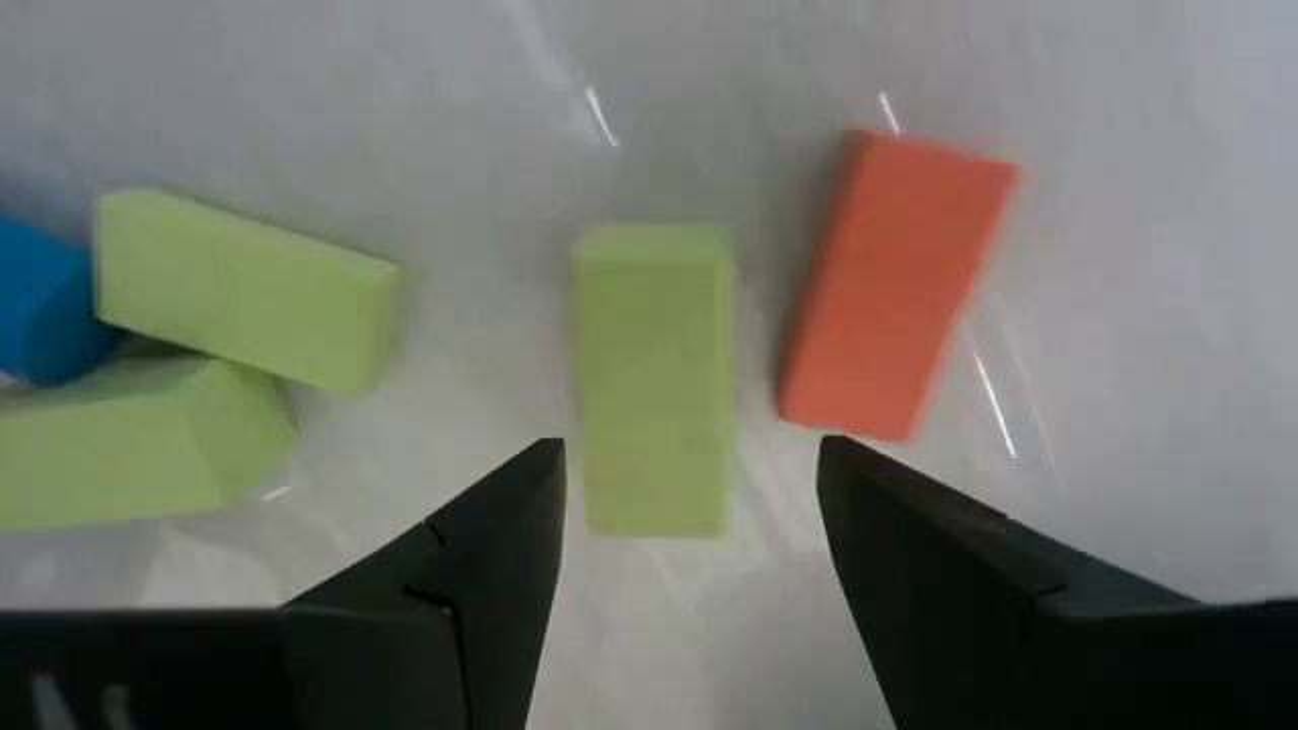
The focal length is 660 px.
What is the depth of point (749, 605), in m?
0.179
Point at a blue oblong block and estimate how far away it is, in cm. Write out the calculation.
Pixel: (55, 343)
Edge pixels: (61, 242), (61, 382)
Size in pixels = 382 - 242 = 140 px
Actual size: about 3.0 cm
Depth = focal length * actual size / size in pixels = 660 * 3.0 / 140 = 14.1 cm
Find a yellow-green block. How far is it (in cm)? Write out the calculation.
Pixel: (147, 443)
Edge pixels: (134, 362), (150, 516)
Size in pixels = sqrt((150 - 134)^2 + (516 - 362)^2) = 155 px
Actual size: about 3.5 cm
Depth = focal length * actual size / size in pixels = 660 * 3.5 / 155 = 14.9 cm
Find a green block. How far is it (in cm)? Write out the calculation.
Pixel: (232, 286)
Edge pixels: (96, 245), (392, 336)
Size in pixels = sqrt((392 - 96)^2 + (336 - 245)^2) = 310 px
Actual size: about 6.3 cm
Depth = focal length * actual size / size in pixels = 660 * 6.3 / 310 = 13.4 cm
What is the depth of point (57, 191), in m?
0.151
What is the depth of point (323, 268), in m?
0.141
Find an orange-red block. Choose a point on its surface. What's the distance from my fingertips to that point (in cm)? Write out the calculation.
Where the fingertips would meet: pixel (707, 473), depth: about 10.9 cm
Orange-red block: pixel (925, 191), depth: about 12.0 cm
Ahead = object depth - fingertip depth = 12.0 - 10.9 = 1.1 cm
Right of the fingertips: about 4.1 cm
Down from the fingertips: about -4.9 cm
Straight-line distance = sqrt(ahead^2 + right^2 + down^2) = sqrt(1.1^2 + 4.1^2 + (-4.9)^2) = 6.5 cm
